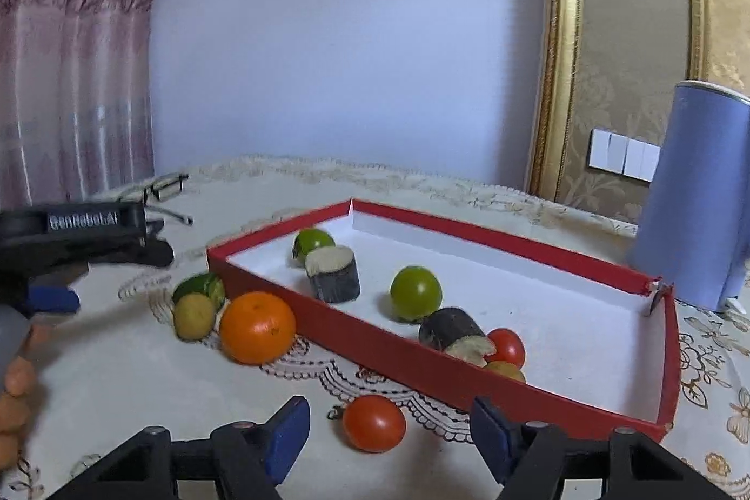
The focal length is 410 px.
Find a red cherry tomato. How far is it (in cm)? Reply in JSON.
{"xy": [375, 424], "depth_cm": 16.8}
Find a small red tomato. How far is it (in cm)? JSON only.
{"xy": [510, 348], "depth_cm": 21.7}
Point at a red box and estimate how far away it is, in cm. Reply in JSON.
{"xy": [609, 295], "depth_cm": 30.6}
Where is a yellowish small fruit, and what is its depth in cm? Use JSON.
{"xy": [195, 310], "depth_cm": 23.4}
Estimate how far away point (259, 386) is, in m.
0.211
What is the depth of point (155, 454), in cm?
7.3
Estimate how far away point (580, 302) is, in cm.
30.8
